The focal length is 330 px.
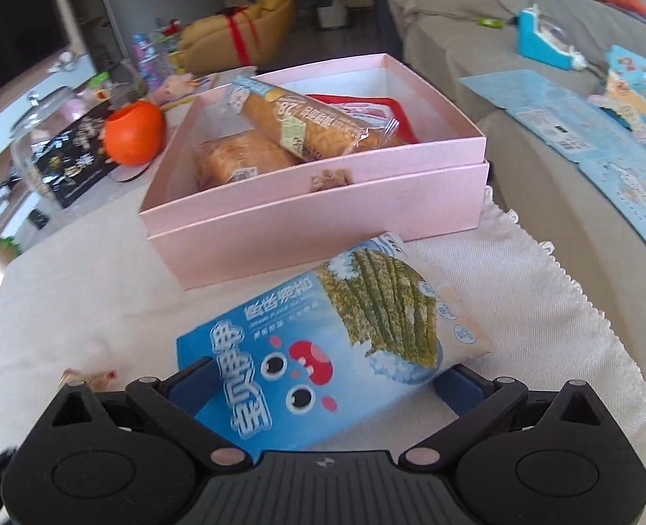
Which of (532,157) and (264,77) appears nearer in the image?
(264,77)

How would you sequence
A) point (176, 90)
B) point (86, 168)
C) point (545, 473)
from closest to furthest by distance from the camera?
1. point (545, 473)
2. point (86, 168)
3. point (176, 90)

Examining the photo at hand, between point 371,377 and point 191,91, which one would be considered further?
point 191,91

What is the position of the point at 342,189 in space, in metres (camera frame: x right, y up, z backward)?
(0.010, 0.037, -0.166)

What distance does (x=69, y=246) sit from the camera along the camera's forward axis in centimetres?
27.9

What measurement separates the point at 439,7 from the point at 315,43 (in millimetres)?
1994

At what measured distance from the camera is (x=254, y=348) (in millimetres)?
136

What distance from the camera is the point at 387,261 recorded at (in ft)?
0.497

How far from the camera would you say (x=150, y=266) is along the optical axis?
0.230 m

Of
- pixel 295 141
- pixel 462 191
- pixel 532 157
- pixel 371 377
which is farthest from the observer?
pixel 532 157

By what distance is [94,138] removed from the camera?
0.611 metres

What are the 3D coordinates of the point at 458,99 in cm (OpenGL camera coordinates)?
(36.5, 45.0, -77.1)

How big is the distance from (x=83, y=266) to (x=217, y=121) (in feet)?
0.645

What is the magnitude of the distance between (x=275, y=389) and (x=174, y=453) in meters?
0.073

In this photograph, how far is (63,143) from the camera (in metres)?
0.557

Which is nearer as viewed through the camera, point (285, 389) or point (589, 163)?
point (285, 389)

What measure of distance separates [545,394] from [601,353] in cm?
10.3

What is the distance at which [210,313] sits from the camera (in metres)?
0.192

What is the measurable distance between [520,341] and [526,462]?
0.118 meters

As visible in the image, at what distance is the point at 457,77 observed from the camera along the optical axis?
77.5 centimetres

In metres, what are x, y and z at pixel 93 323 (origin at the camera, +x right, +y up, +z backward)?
(-0.175, -0.044, -0.203)

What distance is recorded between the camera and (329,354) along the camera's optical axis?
0.126m

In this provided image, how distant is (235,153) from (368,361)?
0.555 feet
